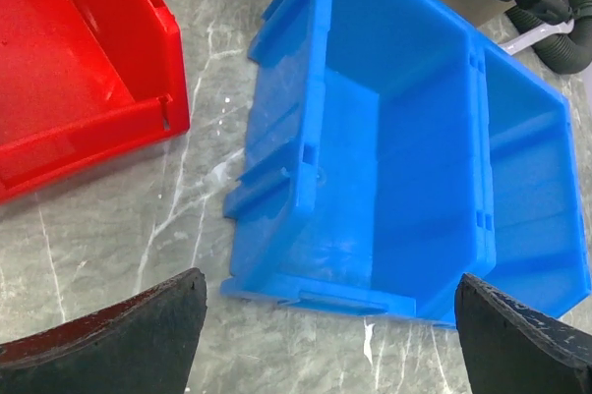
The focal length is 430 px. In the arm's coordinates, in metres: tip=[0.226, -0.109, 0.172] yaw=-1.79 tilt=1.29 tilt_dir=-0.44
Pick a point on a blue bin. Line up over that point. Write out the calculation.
Blue bin: at (370, 219)
Going straight down, the gripper lands at: (185, 319)
Gap right in the picture ~ 0.150 m
Gap up in the picture ~ 0.101 m
Picture right, in the arm's axes = (cos(yaw), sin(yaw)) = (cos(-1.79), sin(-1.79)) = (-0.217, -0.976)
Picture up, in the arm's axes = (-sin(yaw), cos(yaw)) = (0.976, -0.217)
Move = gap right * picture right + gap up * picture up = 0.150 * (-0.217, -0.976) + 0.101 * (0.976, -0.217) = (0.066, -0.168) m
Target = tip + move = (0.226, -0.109) + (0.066, -0.168) = (0.292, -0.277) m
Length of the move = sqrt(0.066**2 + (-0.168)**2) = 0.180 m
Lined up already (within 0.02 m)? 0.180 >= 0.02, so no
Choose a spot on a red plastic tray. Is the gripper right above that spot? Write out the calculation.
Red plastic tray: at (60, 80)
Going straight down, the gripper lands at: (185, 319)
Gap right in the picture ~ -0.097 m
Gap up in the picture ~ 0.135 m
Picture right, in the arm's axes = (cos(yaw), sin(yaw)) = (cos(-1.79), sin(-1.79)) = (-0.217, -0.976)
Picture up, in the arm's axes = (-sin(yaw), cos(yaw)) = (0.976, -0.217)
Move = gap right * picture right + gap up * picture up = -0.097 * (-0.217, -0.976) + 0.135 * (0.976, -0.217) = (0.153, 0.065) m
Target = tip + move = (0.226, -0.109) + (0.153, 0.065) = (0.379, -0.044) m
Length of the move = sqrt(0.153**2 + 0.065**2) = 0.166 m
Lined up (within 0.02 m)? 0.166 >= 0.02, so no
